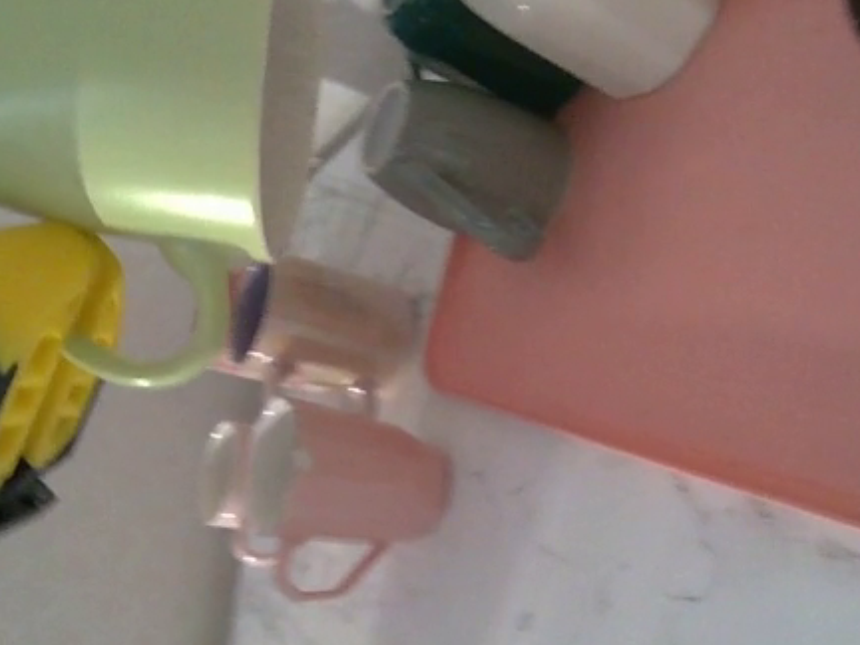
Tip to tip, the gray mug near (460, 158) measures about 120 mm.
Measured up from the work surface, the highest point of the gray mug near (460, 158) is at 104 mm.
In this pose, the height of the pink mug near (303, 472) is 112 mm.
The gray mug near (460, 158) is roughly 76 mm across.
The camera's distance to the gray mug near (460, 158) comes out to 424 mm.
